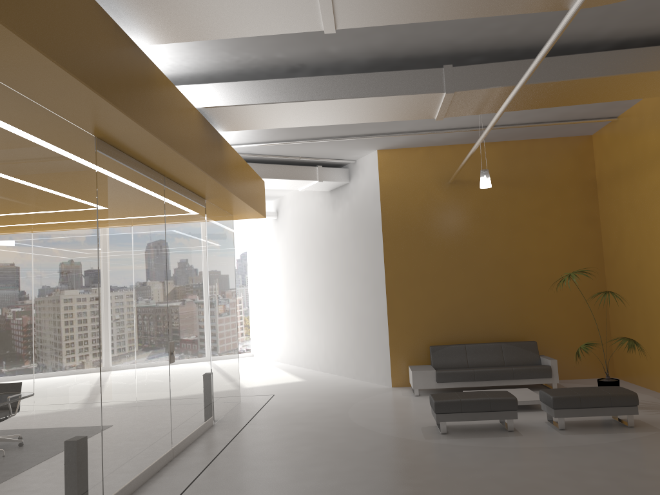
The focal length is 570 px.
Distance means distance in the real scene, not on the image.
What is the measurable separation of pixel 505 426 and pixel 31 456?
540cm

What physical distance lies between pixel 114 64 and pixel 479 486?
4.68 metres

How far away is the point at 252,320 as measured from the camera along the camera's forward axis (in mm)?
17879

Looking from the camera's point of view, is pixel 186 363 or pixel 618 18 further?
pixel 186 363

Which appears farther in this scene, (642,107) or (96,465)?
(642,107)

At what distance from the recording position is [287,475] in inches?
224

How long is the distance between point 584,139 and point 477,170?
208 centimetres

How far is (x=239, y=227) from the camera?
59.3ft

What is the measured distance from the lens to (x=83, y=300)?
185 inches

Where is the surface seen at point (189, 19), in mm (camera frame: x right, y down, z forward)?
(-1168, -1895, 4741)

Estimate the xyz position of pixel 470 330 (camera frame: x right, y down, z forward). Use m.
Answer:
(2.61, 1.55, 10.61)

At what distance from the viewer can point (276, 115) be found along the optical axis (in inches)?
280

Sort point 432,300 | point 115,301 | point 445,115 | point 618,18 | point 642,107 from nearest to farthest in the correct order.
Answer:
point 115,301 → point 618,18 → point 445,115 → point 642,107 → point 432,300

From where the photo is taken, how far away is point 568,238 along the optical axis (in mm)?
10625

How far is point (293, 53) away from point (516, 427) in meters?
5.26

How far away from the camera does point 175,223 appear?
7134 mm

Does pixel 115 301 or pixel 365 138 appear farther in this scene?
pixel 365 138

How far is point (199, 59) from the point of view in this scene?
647 cm

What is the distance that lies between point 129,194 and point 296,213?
29.2 feet

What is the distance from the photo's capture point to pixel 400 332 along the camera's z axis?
10694 mm

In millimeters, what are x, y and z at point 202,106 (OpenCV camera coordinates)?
(-1511, -1663, 6749)

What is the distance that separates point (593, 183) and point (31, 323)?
9.85 meters

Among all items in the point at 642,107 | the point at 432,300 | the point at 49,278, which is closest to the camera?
the point at 49,278
